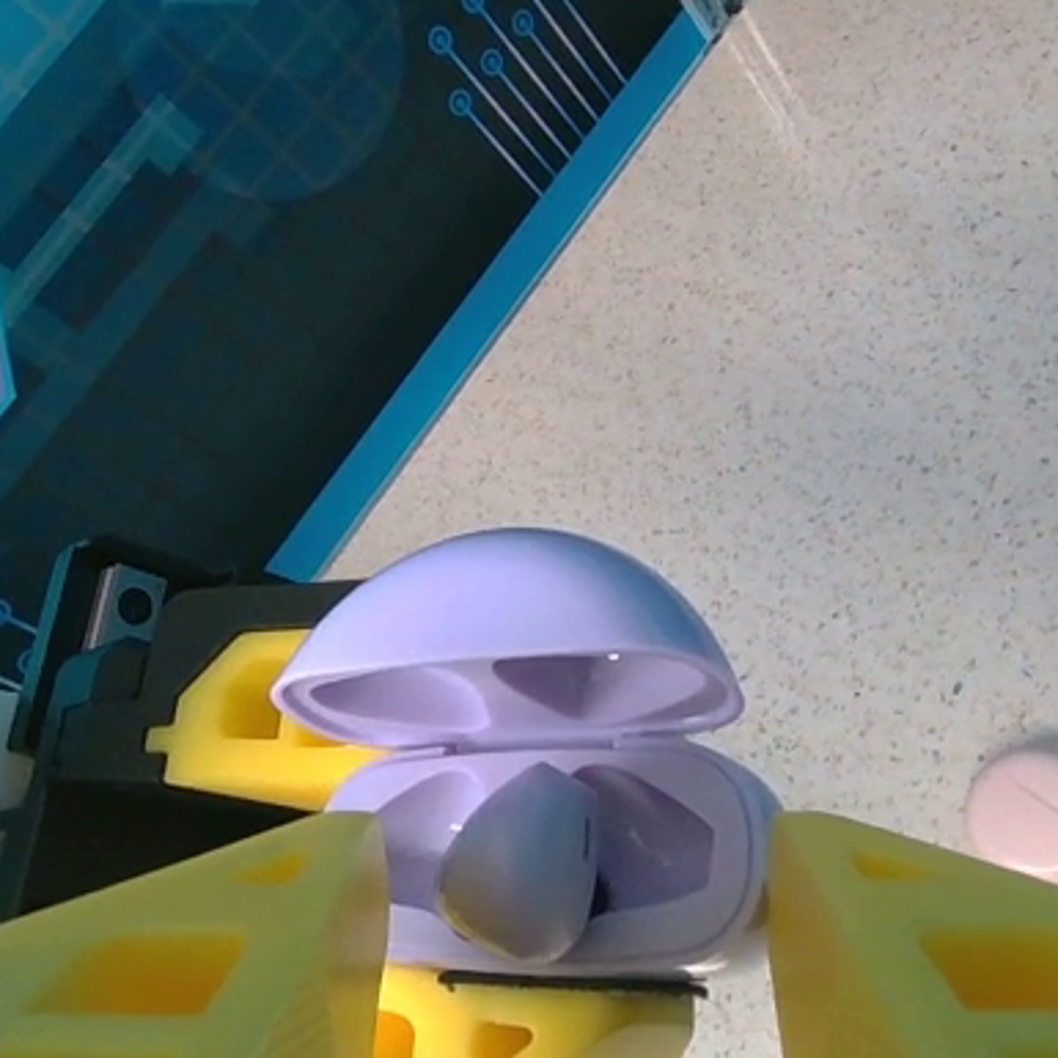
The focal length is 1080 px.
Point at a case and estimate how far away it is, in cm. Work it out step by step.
Pixel: (512, 647)
Edge pixels: (440, 545), (636, 975)
Apparent size = sqrt((636 - 440)**2 + (975 - 545)**2) = 473 px
Real size ~ 4.4 cm
Depth = focal length * real size / apparent size = 1080 * 4.4 / 473 = 10.0 cm
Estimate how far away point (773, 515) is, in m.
0.523
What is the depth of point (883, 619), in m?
0.461
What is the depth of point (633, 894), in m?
0.101
